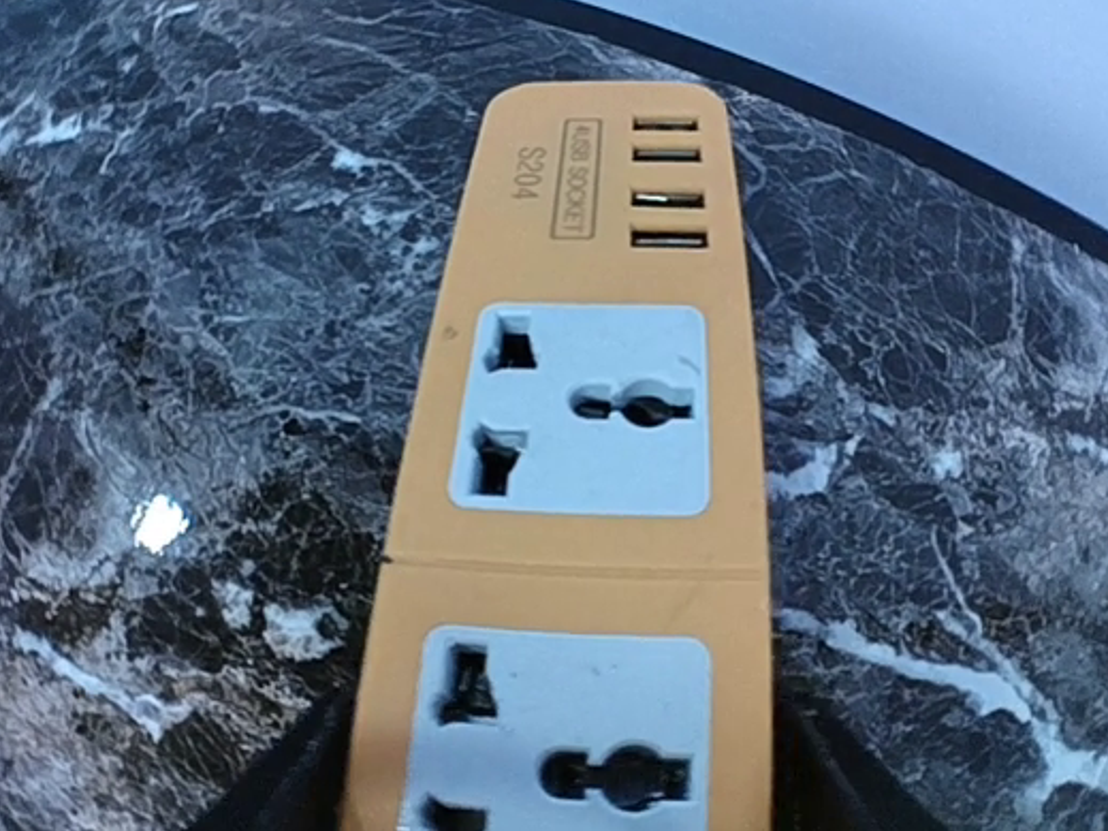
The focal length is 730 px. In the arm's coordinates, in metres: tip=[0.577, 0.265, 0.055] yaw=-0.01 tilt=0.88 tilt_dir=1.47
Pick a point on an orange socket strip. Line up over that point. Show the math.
Orange socket strip: at (600, 206)
Going straight down, the gripper lands at: (572, 731)
Gap right in the image: about 0.005 m
Gap up in the image: about 0.085 m
Image right, in the arm's axes = (cos(yaw), sin(yaw)) = (cos(-0.01), sin(-0.01)) = (1.000, -0.010)
Image up, in the arm's axes = (-sin(yaw), cos(yaw)) = (0.010, 1.000)
Move = gap right * image right + gap up * image up = 0.005 * (1.000, -0.010) + 0.085 * (0.010, 1.000) = (0.006, 0.085) m
New position = tip + move = (0.577, 0.265) + (0.006, 0.085) = (0.583, 0.350) m
Length of the move = sqrt(0.006^2 + 0.085^2) = 0.085 m
Lined up before the move (within 0.02 m)? 0.085 >= 0.02, so no
